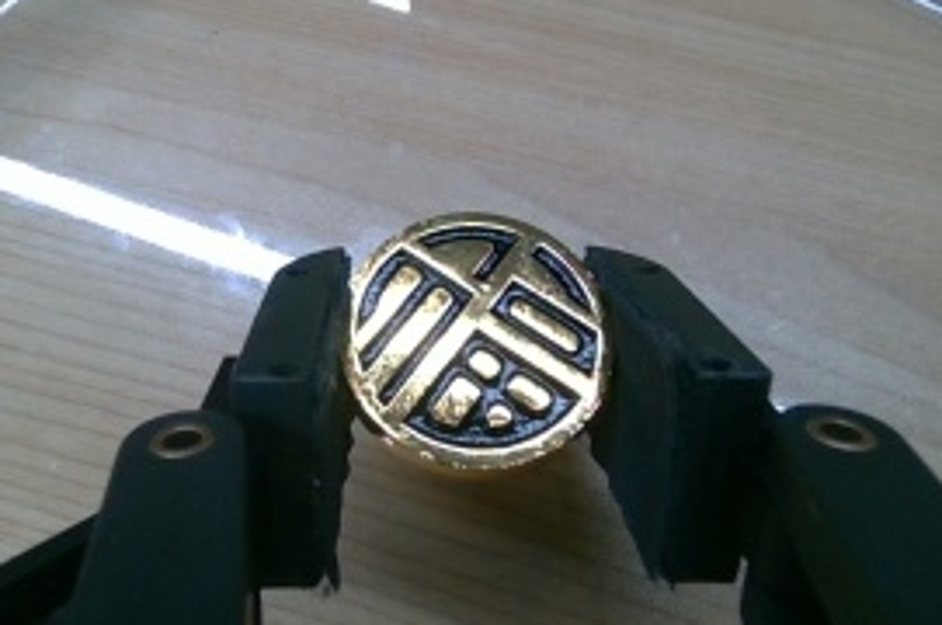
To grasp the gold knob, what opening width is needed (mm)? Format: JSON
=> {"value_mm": 29}
